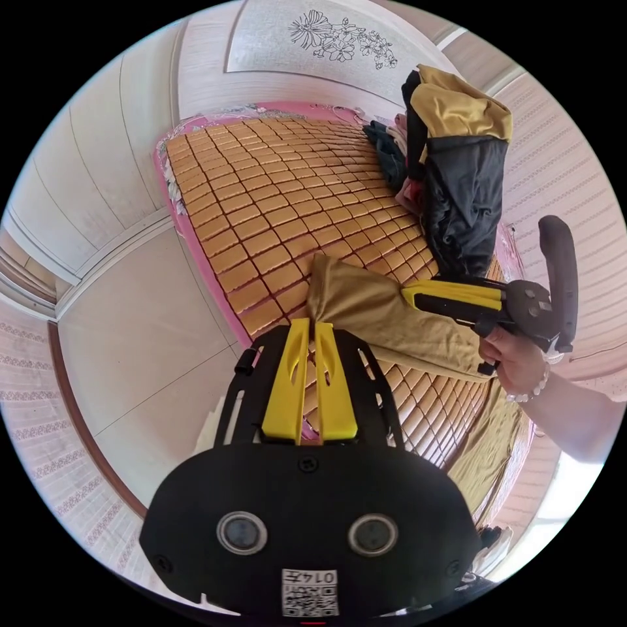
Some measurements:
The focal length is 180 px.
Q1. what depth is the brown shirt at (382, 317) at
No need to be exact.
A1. 0.22m

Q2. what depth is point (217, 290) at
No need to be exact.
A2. 0.18m

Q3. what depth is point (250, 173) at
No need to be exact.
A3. 0.21m

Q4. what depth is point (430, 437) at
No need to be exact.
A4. 0.21m

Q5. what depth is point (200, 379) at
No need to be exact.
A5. 0.61m

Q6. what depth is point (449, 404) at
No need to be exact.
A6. 0.24m

